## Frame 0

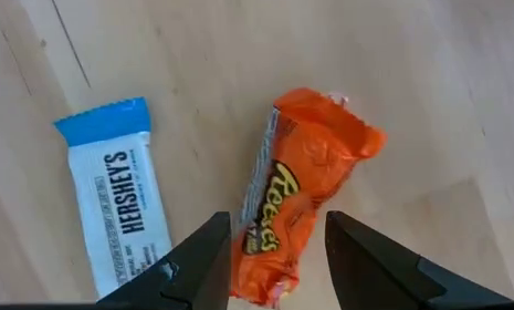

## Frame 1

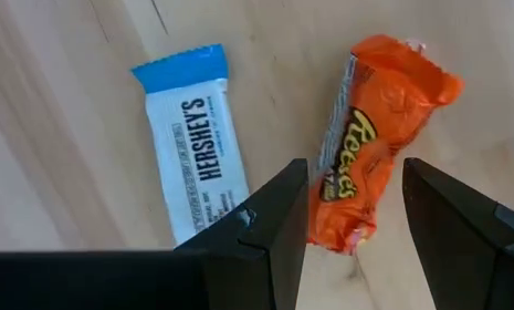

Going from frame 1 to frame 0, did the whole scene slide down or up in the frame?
Down.
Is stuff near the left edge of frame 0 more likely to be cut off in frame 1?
No.
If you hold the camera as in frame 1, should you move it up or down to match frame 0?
Up.
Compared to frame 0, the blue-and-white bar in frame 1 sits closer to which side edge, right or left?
Right.
